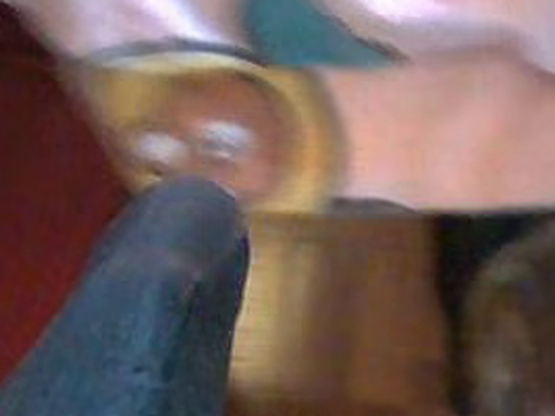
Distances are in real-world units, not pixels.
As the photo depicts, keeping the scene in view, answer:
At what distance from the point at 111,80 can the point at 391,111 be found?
0.289 feet

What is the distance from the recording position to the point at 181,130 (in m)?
0.276

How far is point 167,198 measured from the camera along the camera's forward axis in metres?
0.093

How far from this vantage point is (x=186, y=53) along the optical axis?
26.1cm

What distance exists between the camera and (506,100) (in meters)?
0.246

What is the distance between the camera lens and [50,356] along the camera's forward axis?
0.217ft

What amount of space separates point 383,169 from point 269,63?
0.050m

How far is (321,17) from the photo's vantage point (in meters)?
0.250

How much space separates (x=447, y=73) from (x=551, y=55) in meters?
0.034

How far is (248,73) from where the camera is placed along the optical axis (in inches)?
10.49

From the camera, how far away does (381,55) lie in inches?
10.08

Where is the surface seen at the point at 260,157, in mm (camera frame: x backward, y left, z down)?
(-278, 6, -17)

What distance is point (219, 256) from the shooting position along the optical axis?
0.084 m

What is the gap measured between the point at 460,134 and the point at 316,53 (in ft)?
0.167

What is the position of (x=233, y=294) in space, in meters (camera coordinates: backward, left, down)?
(-0.093, 0.005, 0.009)

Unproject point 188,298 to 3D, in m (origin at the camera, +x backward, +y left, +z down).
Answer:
(-0.072, 0.007, 0.008)

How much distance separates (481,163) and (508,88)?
0.025 meters

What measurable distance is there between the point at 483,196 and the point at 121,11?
121 millimetres
